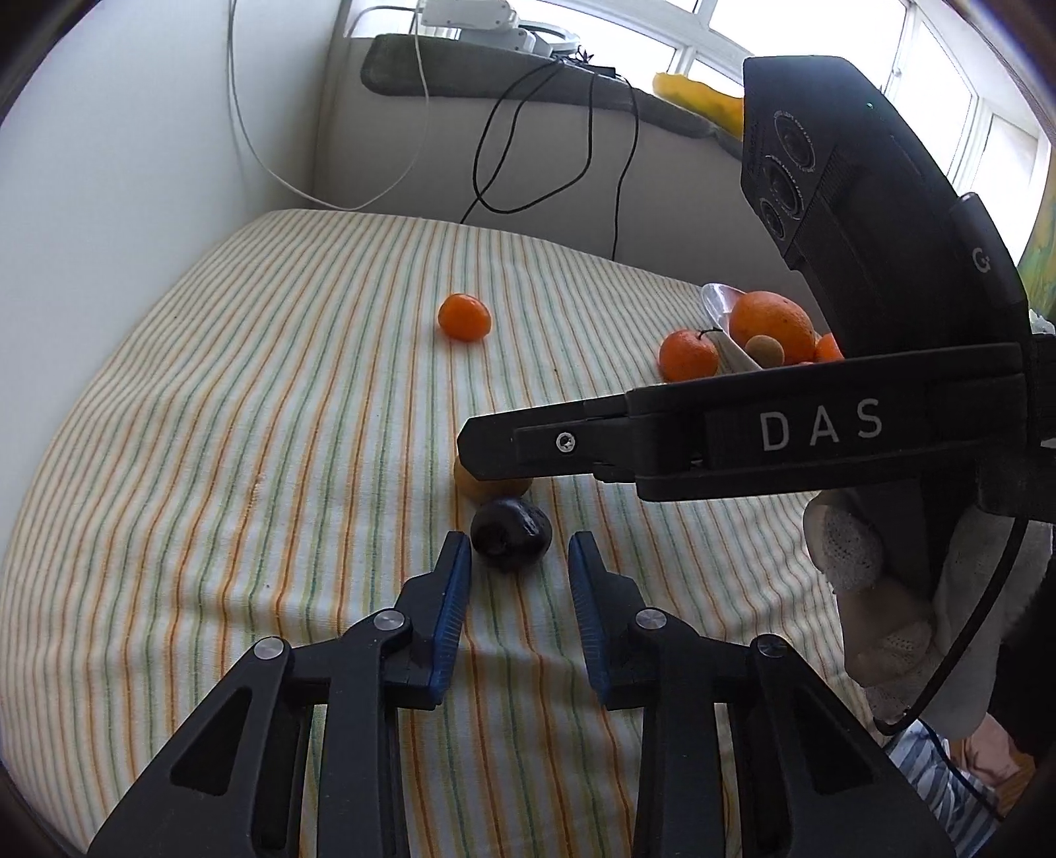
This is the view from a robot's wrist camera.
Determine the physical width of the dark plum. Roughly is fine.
~23 millimetres
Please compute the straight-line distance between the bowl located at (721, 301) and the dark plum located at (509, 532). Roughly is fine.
~289 millimetres
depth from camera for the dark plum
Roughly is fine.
~120 millimetres
